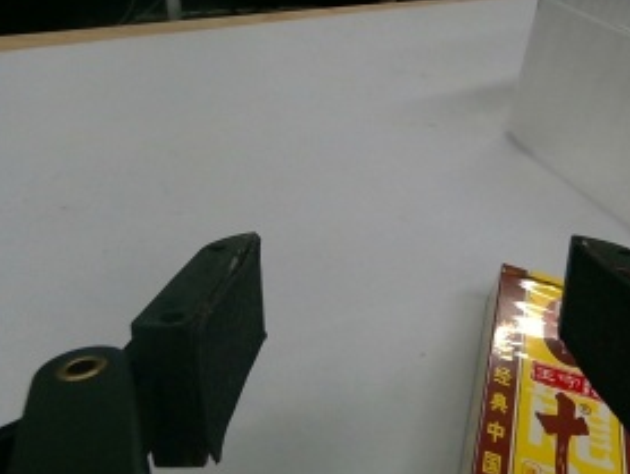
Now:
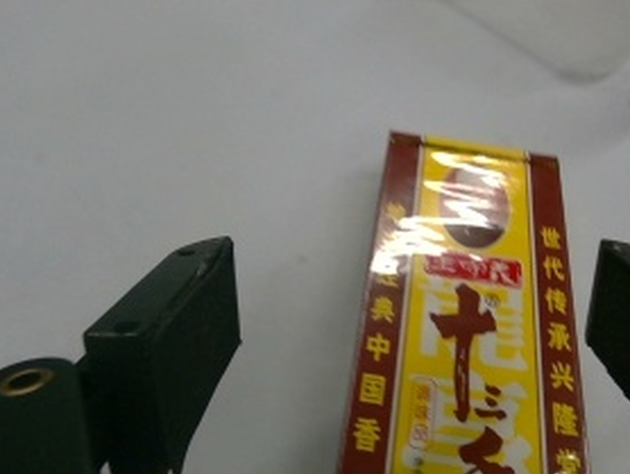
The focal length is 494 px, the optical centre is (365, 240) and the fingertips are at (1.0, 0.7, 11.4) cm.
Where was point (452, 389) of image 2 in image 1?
out of view
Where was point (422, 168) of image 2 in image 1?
[528, 295]
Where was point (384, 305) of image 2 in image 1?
[499, 399]
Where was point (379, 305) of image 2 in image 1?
[496, 398]
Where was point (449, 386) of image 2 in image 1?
[552, 473]
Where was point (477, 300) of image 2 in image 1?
[572, 407]
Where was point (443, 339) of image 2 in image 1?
[546, 433]
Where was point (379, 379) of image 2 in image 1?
[497, 457]
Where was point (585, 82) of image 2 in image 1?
out of view
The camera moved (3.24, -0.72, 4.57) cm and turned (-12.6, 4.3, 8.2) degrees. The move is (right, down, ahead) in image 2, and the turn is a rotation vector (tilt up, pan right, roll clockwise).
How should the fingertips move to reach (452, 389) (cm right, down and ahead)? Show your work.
Same point in image 1: out of view, so can't triangulate
Estimated depth ≈ 12.1 cm
Right of the camera = (x - centre x) × depth / focal length = (452 - 365) × 12.1 / 494 = 2.1 cm
Down from the camera = (y - centre y) × depth / focal length = (389 - 240) × 12.1 / 494 = 3.6 cm
Offset = (right, down, depth) - fingertips = (2.1, 3.6, 12.1) - (1.0, 0.7, 11.4) = (1.1, 2.9, 0.7) cm
If I closed now, would that point be between the fingertips? no
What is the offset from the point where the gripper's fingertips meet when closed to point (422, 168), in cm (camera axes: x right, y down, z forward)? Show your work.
Same point in image 1: (528, 295)
Lens distortion: small
Corrected for the turn = (528, 295) rotated by (12.6, -4.3, -8.2) degrees = (487, 165)
Shift in x = 487 - 422 = 65 px
Pixels from centre = 487 - 365 = 122 px
Depth = (focal length × move right - pixels from centre × move ahead) / shift = (494 × 3.24 - 122 × 4.57) / 65 = (1600.56 - 557.54) / 65 = 1043.02 / 65 = 16.0 cm
Right of the camera = (x - centre x) × depth / focal length = (422 - 365) × 16.0 / 494 = 1.8 cm
Down from the camera = (y - centre y) × depth / focal length = (168 - 240) × 16.0 / 494 = -2.3 cm
Offset = (right, down, depth) - fingertips = (1.8, -2.3, 16.0) - (1.0, 0.7, 11.4) = (0.8, -3.0, 4.6) cm
If I closed now, would that point be between the fingertips? no
